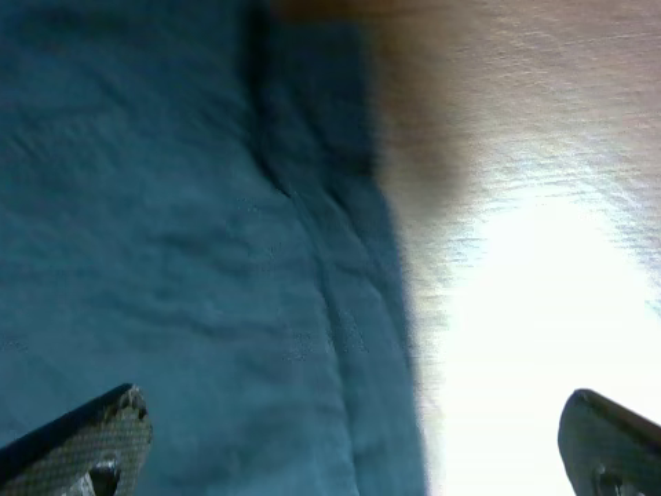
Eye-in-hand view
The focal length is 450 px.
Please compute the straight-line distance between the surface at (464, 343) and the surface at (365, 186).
approximately 0.063 metres
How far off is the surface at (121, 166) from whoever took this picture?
approximately 0.117 metres
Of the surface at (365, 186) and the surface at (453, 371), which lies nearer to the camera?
the surface at (365, 186)
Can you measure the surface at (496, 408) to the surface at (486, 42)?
approximately 0.122 metres
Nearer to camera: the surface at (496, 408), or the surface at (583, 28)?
the surface at (583, 28)
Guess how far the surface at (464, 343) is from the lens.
approximately 0.142 metres
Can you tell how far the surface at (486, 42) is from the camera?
approximately 0.098 metres
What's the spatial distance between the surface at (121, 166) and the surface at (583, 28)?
approximately 0.115 metres
